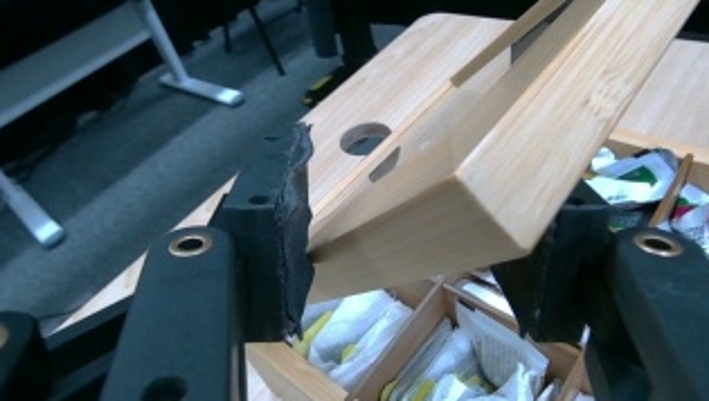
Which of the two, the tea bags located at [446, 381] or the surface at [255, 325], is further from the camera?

I'd go with the tea bags located at [446, 381].

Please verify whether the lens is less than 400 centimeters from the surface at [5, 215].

yes

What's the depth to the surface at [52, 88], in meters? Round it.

Maybe 1.72 meters.

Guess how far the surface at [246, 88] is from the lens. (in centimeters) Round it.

Around 196 centimeters.

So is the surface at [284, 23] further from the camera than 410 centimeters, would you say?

no

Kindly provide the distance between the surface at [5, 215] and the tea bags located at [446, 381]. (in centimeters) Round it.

approx 192 centimeters

